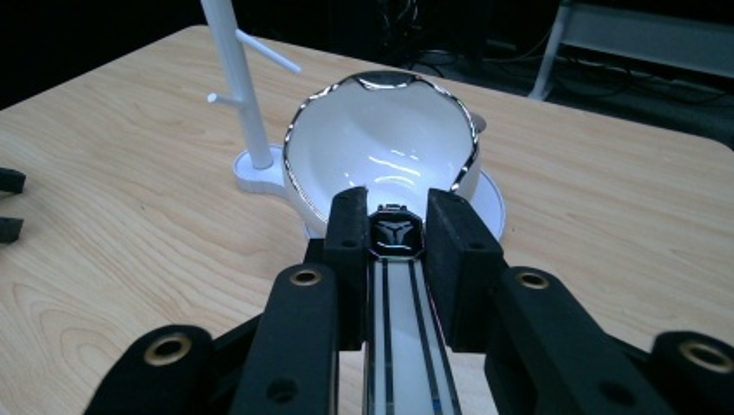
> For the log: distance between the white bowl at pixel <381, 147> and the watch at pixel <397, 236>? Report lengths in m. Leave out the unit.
0.210
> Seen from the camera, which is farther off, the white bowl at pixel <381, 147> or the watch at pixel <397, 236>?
white bowl
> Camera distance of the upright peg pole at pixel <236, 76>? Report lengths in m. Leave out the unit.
0.296
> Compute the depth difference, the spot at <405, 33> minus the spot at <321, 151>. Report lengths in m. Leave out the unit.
1.547
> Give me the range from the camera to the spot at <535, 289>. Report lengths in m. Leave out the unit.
0.068
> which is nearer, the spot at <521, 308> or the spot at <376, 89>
spot at <521, 308>
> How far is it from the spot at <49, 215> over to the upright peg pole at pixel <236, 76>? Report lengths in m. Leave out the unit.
0.234
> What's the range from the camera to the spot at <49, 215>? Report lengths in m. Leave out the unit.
0.353
